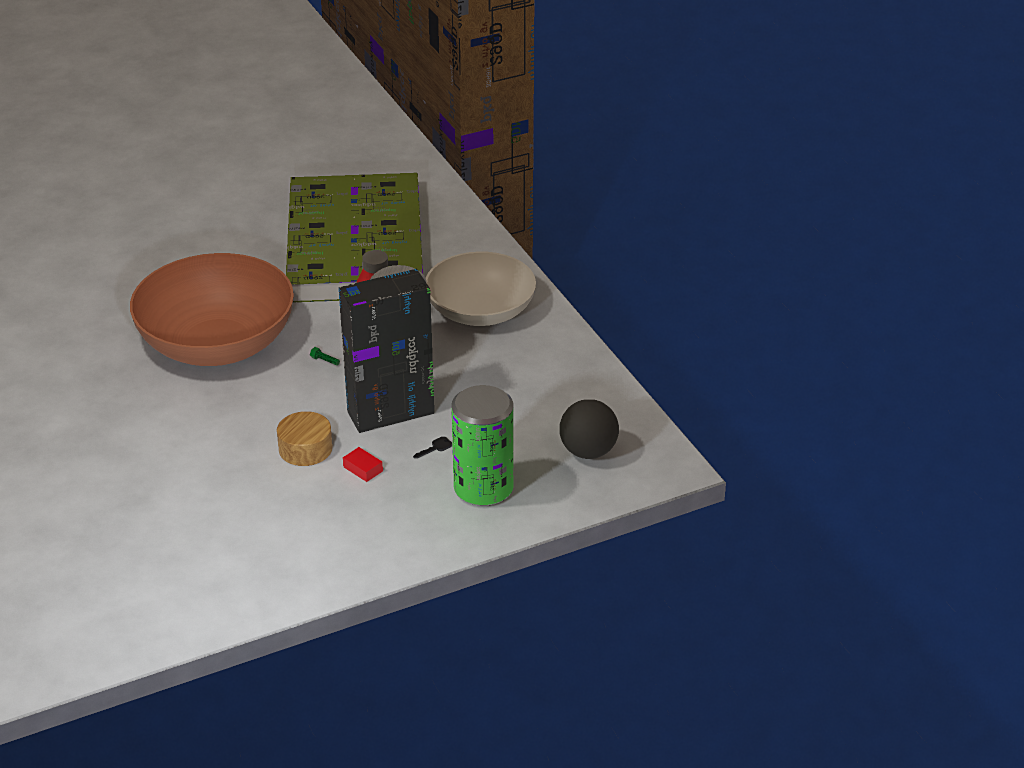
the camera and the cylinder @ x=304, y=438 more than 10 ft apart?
No.
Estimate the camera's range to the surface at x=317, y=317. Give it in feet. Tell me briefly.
The range from the camera to the surface at x=317, y=317 is 7.6 ft.
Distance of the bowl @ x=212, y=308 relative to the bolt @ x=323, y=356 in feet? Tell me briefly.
Between the bolt @ x=323, y=356 and the bowl @ x=212, y=308, the distance is 0.6 ft.
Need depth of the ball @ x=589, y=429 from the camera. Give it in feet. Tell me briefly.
The ball @ x=589, y=429 has a depth from the camera of 6.8 ft.
